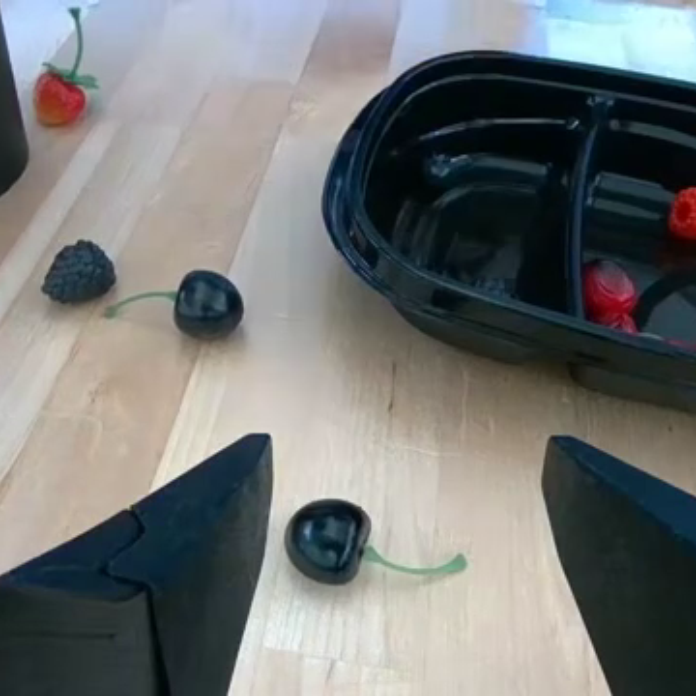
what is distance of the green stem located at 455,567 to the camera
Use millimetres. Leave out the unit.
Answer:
195
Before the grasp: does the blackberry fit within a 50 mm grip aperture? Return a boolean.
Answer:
true
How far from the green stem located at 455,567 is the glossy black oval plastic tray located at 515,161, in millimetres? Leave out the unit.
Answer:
193
